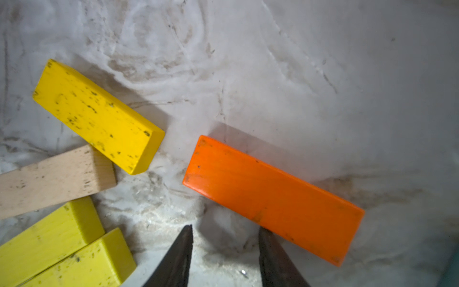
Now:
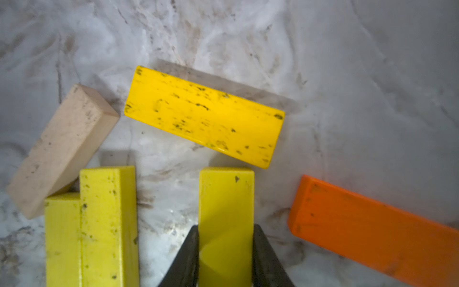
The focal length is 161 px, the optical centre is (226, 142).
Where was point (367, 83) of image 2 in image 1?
[264, 53]
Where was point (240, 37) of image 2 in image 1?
[161, 10]
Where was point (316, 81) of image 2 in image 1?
[222, 51]
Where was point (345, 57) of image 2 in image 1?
[247, 28]
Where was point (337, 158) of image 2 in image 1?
[237, 121]
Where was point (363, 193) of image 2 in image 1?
[257, 152]
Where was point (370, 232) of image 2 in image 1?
[247, 181]
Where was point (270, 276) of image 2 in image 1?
on the gripper
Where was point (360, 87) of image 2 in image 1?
[258, 56]
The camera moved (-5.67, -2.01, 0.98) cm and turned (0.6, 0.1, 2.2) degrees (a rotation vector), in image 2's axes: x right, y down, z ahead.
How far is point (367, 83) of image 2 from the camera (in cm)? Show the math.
Match in image 1: (264, 53)
Lens distortion: small, but non-square pixels can throw off triangulation
Estimated depth ≈ 8.9 cm
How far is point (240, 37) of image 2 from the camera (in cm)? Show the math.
Match in image 1: (161, 10)
Lens distortion: small, but non-square pixels can throw off triangulation
Estimated depth ≈ 10.0 cm
